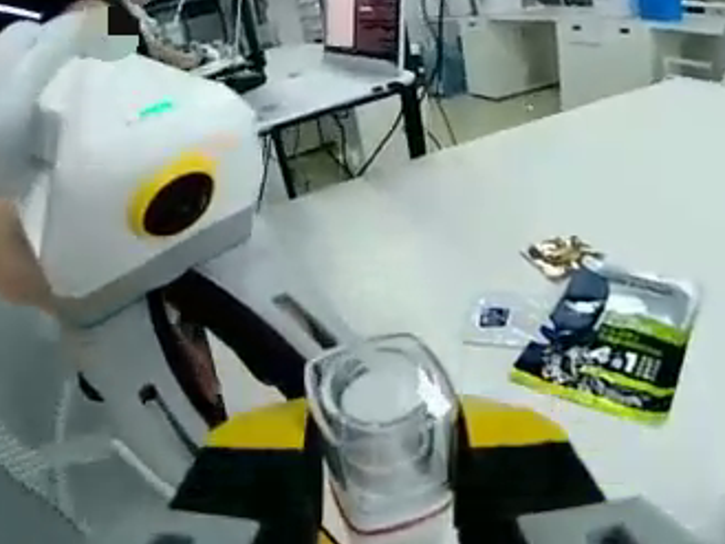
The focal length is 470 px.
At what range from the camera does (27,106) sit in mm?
90

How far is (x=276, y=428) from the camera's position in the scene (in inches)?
3.89

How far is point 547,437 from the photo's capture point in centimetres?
8.8

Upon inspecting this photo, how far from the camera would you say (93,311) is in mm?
123

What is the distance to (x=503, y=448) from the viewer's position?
0.282 feet

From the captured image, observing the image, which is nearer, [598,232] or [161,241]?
[161,241]

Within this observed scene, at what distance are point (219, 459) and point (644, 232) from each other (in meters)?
0.456

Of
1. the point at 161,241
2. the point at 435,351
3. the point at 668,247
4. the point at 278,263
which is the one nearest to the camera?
the point at 161,241

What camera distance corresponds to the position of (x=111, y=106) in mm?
94

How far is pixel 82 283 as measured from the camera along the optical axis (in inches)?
4.33

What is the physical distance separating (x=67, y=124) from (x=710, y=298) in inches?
16.68

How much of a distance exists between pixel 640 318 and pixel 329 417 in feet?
1.010

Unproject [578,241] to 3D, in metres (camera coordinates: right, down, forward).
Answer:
(0.215, -0.026, 0.426)

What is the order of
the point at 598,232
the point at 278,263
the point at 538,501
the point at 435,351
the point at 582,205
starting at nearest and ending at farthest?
1. the point at 538,501
2. the point at 278,263
3. the point at 435,351
4. the point at 598,232
5. the point at 582,205

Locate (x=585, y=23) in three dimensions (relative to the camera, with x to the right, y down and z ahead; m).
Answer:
(1.382, -1.502, 2.314)

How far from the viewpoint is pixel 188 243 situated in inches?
5.23

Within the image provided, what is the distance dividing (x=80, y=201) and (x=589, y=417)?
28.8 cm

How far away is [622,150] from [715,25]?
2.309 m

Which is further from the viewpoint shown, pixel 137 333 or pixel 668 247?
pixel 668 247

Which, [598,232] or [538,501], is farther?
[598,232]

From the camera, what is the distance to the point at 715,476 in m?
0.190

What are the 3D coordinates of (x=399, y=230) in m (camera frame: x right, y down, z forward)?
(0.042, -0.047, 0.523)

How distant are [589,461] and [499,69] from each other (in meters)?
3.805
